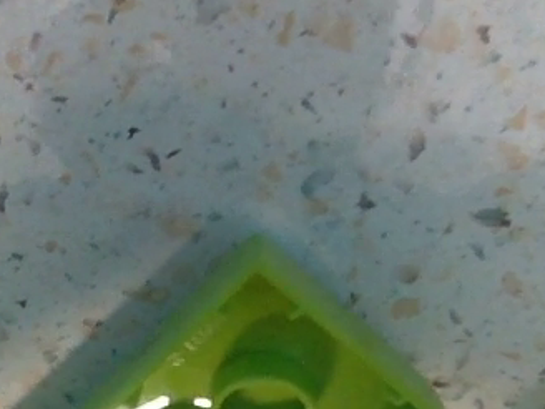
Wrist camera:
> Depth estimate for pixel (431, 386), please. In cm, please. Roughly is fine.
9 centimeters
> distance camera pixel (396, 221)
In cm, please. Roughly is fine.
8 centimeters
> I want to know how far pixel (474, 168) is from the camera. In cm, please. Roughly is fine.
8 centimeters
> what depth is pixel (499, 98) at
In cm, please. Roughly is fine.
8 centimeters
> What's the distance from my viewpoint to pixel (170, 206) (cm)? Roughly is fine.
8 centimeters
